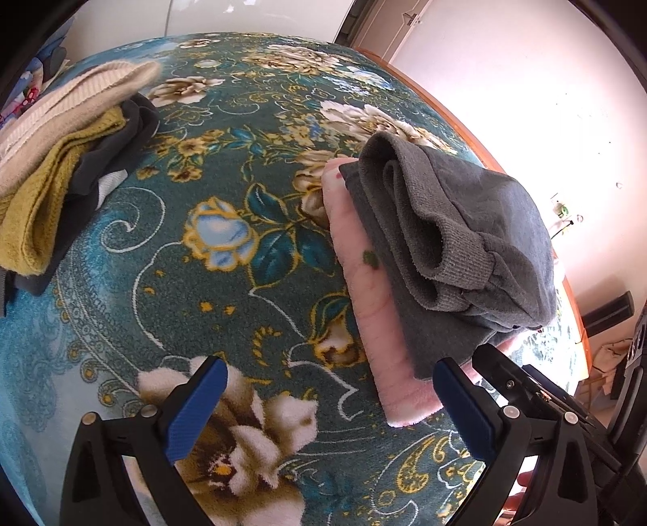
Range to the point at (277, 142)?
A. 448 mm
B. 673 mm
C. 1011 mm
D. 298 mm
D. 298 mm
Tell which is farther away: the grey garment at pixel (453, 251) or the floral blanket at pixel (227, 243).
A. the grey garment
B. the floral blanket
B. the floral blanket
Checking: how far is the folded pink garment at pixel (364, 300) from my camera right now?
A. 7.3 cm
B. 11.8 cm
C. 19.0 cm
C. 19.0 cm
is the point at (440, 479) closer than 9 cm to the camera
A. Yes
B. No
B. No
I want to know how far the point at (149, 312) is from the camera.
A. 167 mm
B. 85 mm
A. 167 mm
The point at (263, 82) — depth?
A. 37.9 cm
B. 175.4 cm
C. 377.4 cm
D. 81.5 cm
A. 37.9 cm
